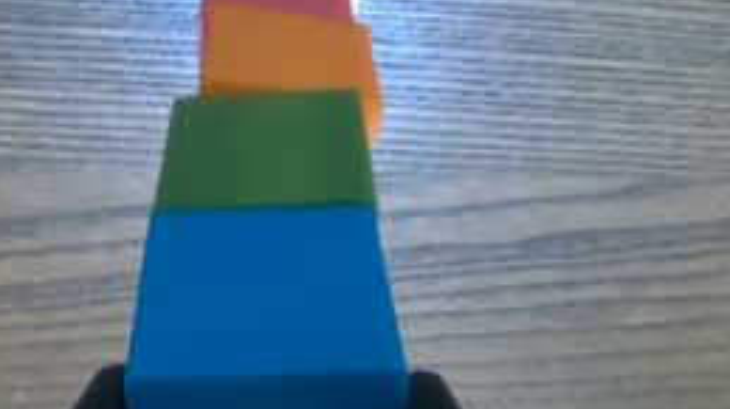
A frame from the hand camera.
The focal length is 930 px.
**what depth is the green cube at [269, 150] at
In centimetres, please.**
approx. 11.0 cm

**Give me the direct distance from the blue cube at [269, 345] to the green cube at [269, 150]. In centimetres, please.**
approx. 3.1 cm

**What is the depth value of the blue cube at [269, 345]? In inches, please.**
approx. 3.4 in

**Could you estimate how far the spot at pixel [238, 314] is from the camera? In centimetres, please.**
approx. 8.8 cm

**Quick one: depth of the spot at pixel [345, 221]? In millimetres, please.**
approx. 100 mm

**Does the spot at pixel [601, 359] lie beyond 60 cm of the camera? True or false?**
false

